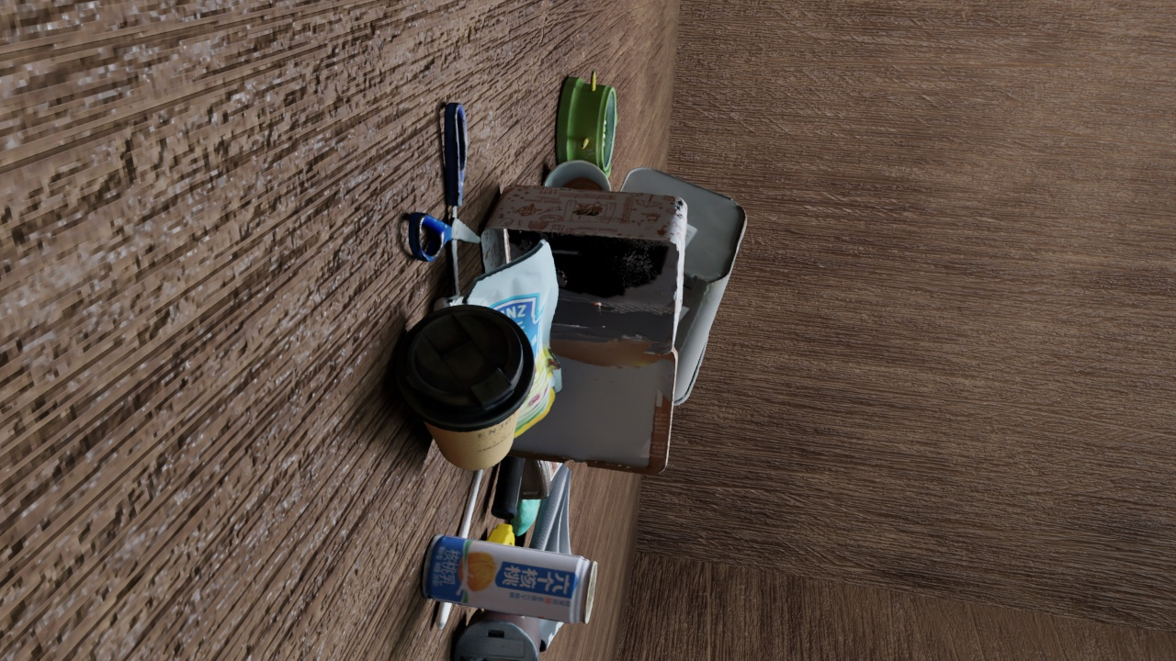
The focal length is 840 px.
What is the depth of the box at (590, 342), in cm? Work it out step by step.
Opposite edges: (588, 190), (588, 466)
Actual size across the view ≈ 25.9 cm
Size in pixels = 466 - 190 = 276 px
Distance = focal length × actual size / size in pixels = 840 × 25.9 / 276 = 78.8 cm
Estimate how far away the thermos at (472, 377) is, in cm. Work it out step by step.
Opposite edges: (467, 304), (467, 470)
Actual size across the view ≈ 11.9 cm
Size in pixels = 470 - 304 = 166 px
Distance = focal length × actual size / size in pixels = 840 × 11.9 / 166 = 60.2 cm
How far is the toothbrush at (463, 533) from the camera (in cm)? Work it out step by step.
Opposite edges: (479, 470), (439, 628)
Actual size across the view ≈ 14.8 cm
Size in pixels = √((479 - 439)² + (628 - 470)²) = 163 px
Distance = focal length × actual size / size in pixels = 840 × 14.8 / 163 = 76.3 cm
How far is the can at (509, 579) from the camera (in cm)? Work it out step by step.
Opposite edges: (423, 566), (594, 595)
Actual size across the view ≈ 14.1 cm
Size in pixels = √((594 - 423)² + (595 - 566)²) = 173 px
Distance = focal length × actual size / size in pixels = 840 × 14.1 / 173 = 68.5 cm
